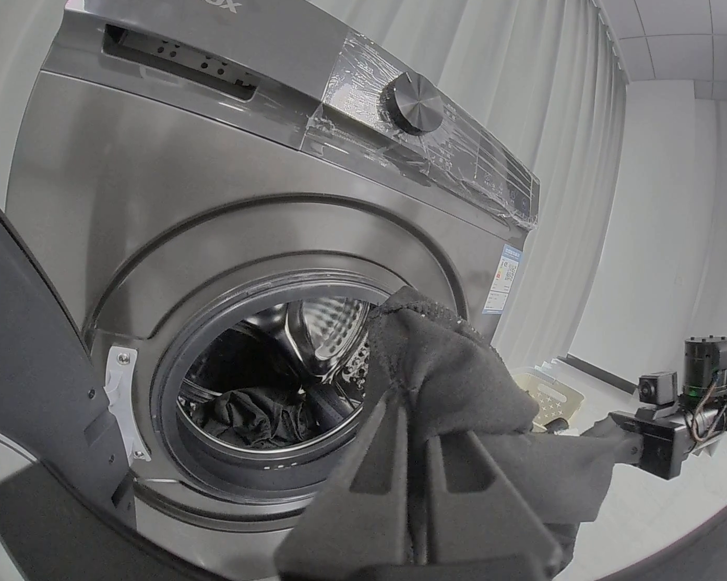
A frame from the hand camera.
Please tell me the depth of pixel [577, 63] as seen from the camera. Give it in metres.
0.912
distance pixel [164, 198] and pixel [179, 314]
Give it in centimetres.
9.0
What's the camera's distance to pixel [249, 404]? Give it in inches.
17.1
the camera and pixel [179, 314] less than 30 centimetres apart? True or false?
true
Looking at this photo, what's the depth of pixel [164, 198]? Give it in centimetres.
15.8
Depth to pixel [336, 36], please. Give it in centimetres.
16.1
